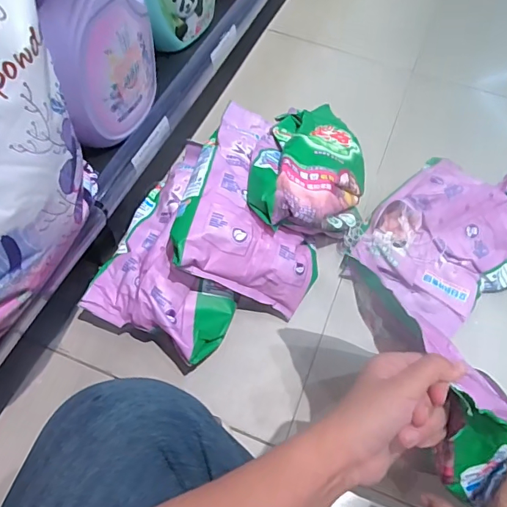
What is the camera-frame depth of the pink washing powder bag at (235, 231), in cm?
66.3
